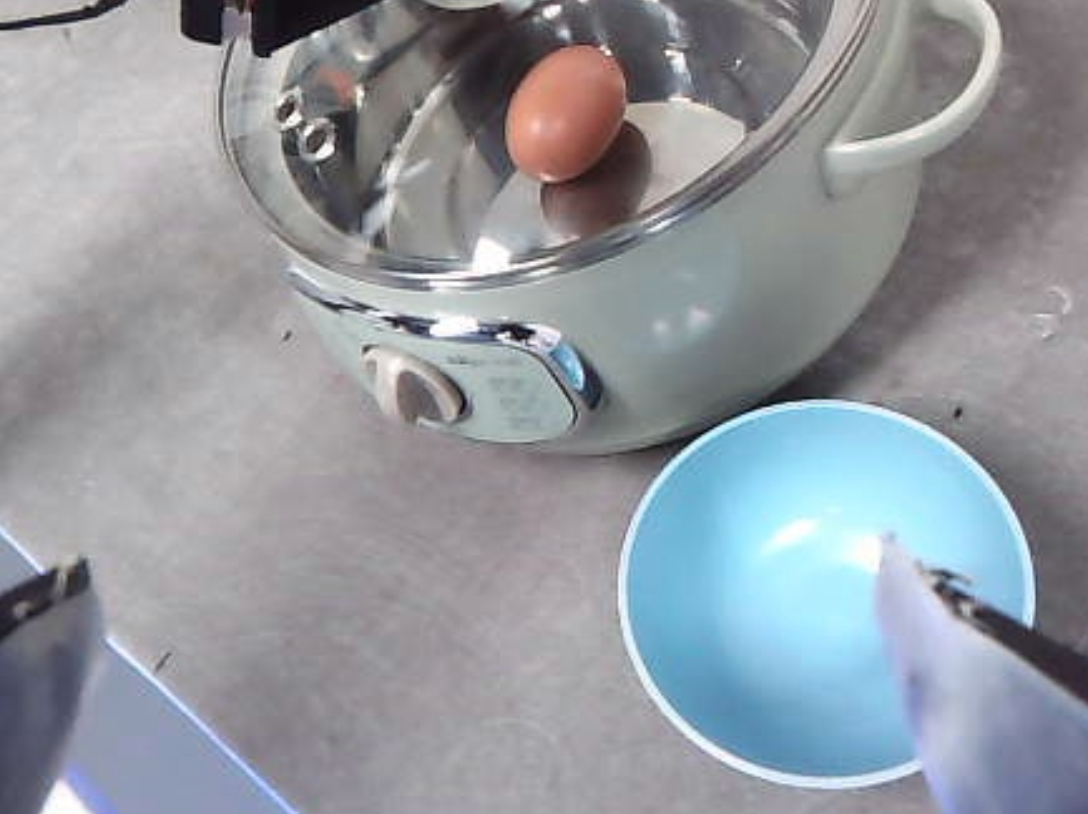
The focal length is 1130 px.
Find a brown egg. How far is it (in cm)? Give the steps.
Pixel: (566, 111)
Endpoints: (522, 170), (608, 56)
Size in the image = √((608 - 522)² + (170 - 56)²) = 143 px
Physical size ≈ 5.4 cm
Distance = focal length · physical size / size in the image = 1130 · 5.4 / 143 = 42.7 cm
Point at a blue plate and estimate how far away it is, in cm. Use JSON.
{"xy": [750, 556], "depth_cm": 39.3}
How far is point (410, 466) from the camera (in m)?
0.476
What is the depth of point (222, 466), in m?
0.512
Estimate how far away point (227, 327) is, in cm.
55.5
